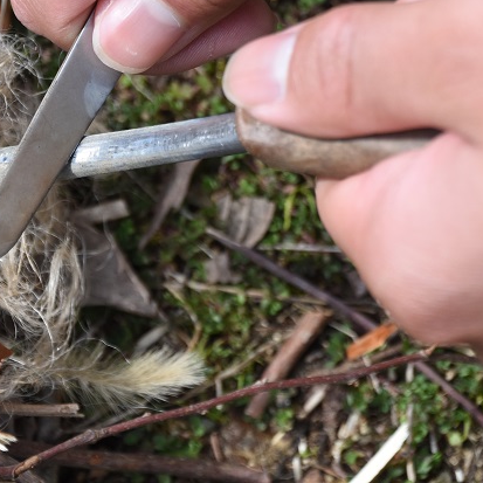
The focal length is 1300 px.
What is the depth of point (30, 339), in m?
0.361
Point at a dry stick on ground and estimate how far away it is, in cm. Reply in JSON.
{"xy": [209, 405], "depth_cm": 34.1}
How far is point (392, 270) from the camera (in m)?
0.251
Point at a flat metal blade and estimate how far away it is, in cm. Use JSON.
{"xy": [47, 146], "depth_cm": 30.7}
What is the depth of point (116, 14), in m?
0.307
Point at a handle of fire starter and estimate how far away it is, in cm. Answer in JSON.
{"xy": [323, 149], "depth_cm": 25.7}
